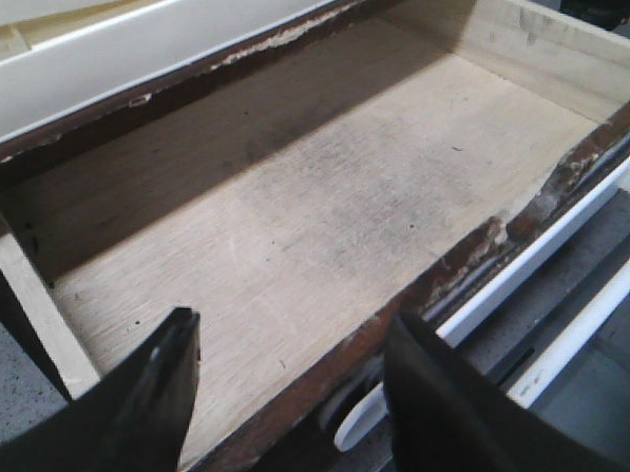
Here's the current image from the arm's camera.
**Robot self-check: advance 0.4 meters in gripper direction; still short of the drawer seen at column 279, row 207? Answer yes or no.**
No

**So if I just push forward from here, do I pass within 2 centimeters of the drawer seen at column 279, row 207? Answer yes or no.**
No

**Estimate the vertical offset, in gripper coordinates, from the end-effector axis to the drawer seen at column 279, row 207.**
Down by 0.031 meters

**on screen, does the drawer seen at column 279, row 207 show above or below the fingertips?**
Above

